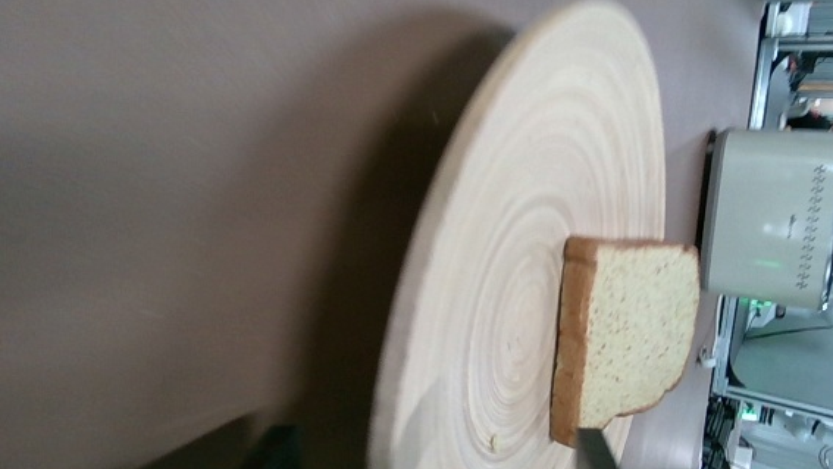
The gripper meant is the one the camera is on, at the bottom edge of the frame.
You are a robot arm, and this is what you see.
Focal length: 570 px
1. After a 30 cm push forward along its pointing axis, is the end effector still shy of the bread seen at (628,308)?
No.
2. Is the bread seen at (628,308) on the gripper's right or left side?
Right.
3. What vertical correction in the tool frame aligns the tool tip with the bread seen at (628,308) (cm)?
0.4 cm up.
